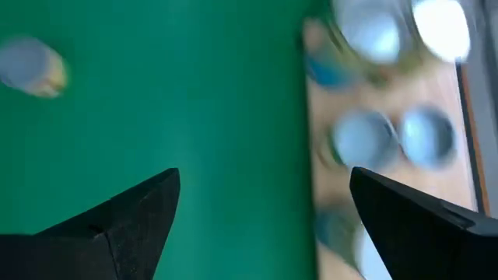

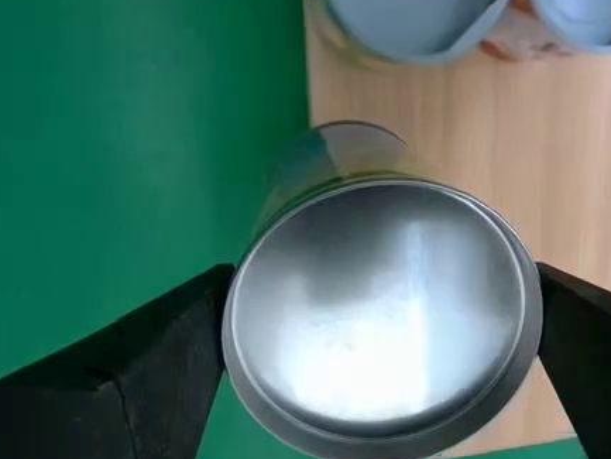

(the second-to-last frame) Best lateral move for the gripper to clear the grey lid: right.
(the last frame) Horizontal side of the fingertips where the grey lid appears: right
